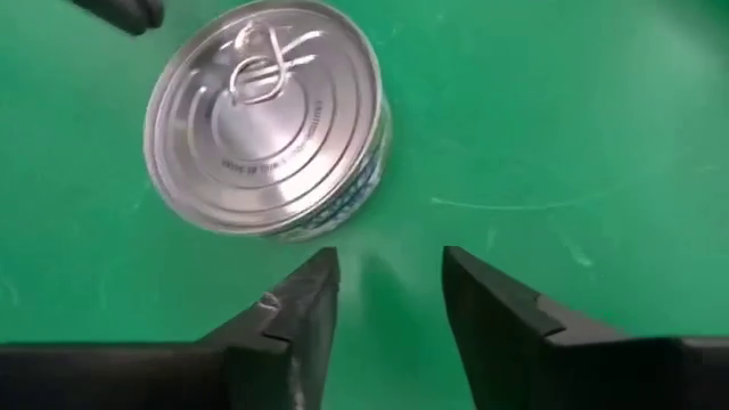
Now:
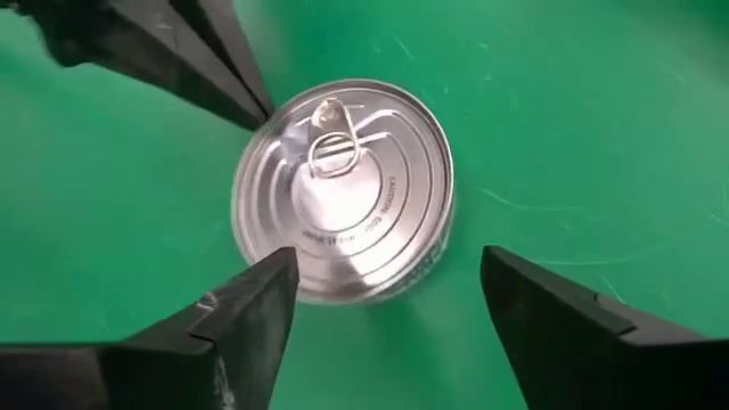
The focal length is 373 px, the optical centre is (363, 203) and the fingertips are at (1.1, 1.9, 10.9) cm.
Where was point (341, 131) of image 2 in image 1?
[266, 55]
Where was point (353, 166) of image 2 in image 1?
[278, 92]
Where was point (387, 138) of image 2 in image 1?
[315, 61]
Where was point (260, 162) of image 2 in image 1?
[178, 89]
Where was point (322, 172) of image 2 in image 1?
[245, 98]
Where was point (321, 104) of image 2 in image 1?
[246, 25]
